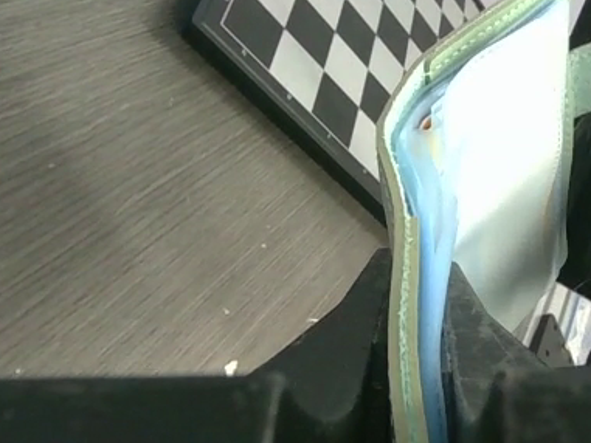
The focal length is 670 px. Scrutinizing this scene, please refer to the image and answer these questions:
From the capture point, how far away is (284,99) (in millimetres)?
366

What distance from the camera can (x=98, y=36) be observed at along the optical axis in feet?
1.020

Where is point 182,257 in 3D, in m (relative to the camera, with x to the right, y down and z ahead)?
(-0.049, 0.016, 0.318)

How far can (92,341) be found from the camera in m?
0.278

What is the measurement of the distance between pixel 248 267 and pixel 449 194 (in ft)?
0.742

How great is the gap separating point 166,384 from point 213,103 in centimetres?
32.9

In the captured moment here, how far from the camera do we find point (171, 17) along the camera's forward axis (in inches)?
13.67

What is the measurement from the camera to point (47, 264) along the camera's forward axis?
0.272m

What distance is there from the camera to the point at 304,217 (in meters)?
0.388

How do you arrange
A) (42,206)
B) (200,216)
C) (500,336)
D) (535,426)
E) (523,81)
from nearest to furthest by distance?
(535,426)
(500,336)
(523,81)
(42,206)
(200,216)

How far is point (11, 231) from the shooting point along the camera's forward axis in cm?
26.4

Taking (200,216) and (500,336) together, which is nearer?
(500,336)

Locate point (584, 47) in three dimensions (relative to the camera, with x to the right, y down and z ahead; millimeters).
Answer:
(85, -52, 185)

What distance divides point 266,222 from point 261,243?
0.013m

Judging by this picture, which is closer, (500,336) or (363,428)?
(363,428)

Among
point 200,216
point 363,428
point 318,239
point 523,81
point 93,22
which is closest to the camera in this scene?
point 363,428

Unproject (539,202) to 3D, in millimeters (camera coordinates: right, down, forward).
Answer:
(64, -5, 169)

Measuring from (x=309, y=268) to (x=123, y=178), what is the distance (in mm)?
120

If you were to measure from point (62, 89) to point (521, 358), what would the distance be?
25.2 centimetres

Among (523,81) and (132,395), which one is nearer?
(132,395)

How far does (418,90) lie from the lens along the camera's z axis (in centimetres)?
12.2

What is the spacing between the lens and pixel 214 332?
1.059 feet

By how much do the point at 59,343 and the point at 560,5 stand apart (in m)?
0.213
